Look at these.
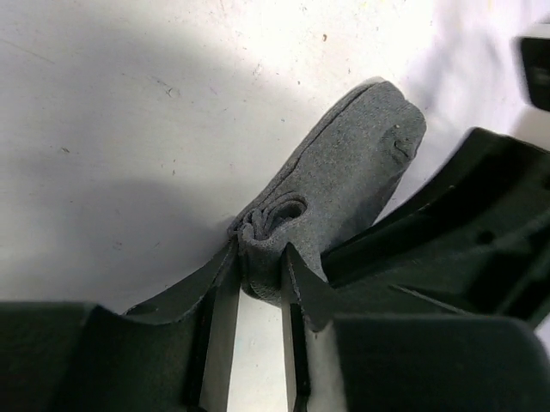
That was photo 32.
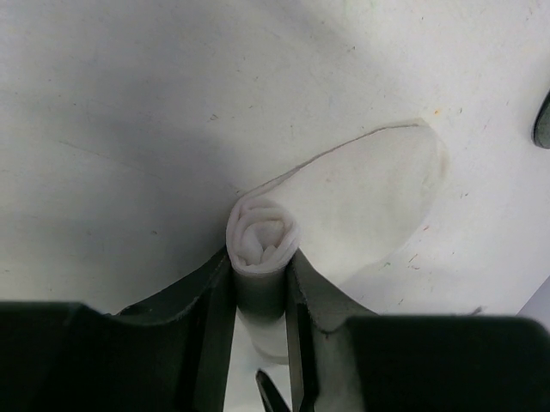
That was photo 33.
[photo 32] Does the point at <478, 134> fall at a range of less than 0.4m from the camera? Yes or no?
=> yes
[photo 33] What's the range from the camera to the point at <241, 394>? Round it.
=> 0.22m
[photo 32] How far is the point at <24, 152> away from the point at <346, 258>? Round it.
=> 0.14m
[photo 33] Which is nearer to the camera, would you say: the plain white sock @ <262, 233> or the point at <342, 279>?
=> the plain white sock @ <262, 233>
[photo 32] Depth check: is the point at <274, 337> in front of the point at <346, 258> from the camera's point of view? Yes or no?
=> no
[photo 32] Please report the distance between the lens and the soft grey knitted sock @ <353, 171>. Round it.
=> 0.19m
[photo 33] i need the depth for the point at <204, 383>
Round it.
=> 0.08m
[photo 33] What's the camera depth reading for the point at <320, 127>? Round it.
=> 0.14m
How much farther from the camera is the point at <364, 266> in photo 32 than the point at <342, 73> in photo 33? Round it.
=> 0.03m
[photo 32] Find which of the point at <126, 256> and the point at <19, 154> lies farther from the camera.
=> the point at <126, 256>
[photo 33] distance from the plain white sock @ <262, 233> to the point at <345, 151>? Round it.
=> 0.06m
